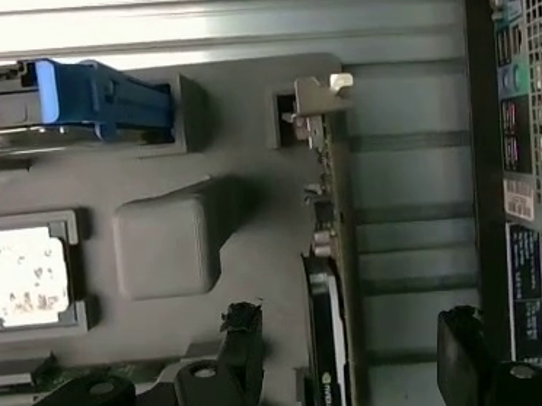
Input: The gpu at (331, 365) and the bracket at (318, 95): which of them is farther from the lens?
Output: gpu
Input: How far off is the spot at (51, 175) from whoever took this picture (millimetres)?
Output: 317
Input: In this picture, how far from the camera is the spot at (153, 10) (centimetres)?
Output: 31.1
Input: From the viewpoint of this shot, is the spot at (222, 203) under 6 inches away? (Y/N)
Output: N
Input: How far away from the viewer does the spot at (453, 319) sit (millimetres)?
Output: 139
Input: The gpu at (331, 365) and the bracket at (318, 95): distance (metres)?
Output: 0.117
